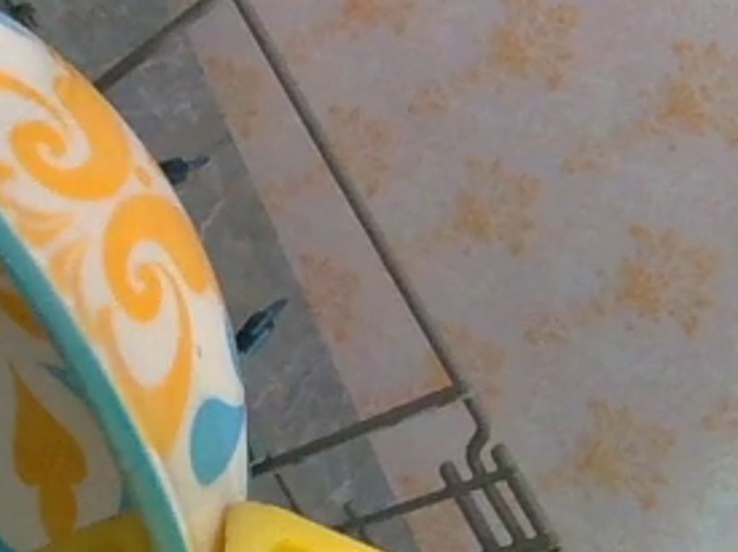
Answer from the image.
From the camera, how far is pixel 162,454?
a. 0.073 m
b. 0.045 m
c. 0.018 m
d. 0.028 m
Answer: a
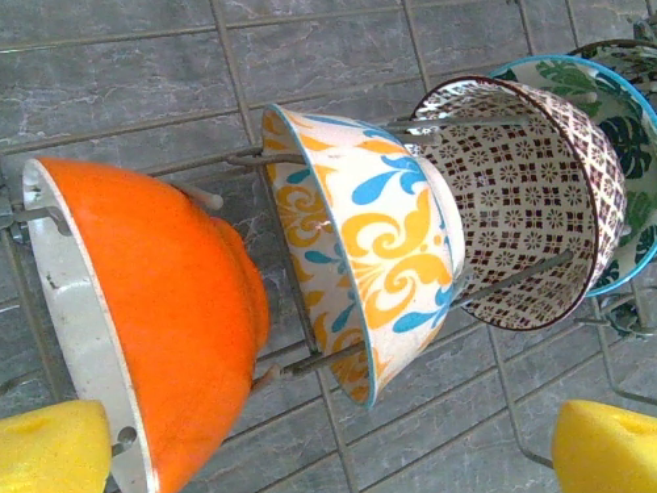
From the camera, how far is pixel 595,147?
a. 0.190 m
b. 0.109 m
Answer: a
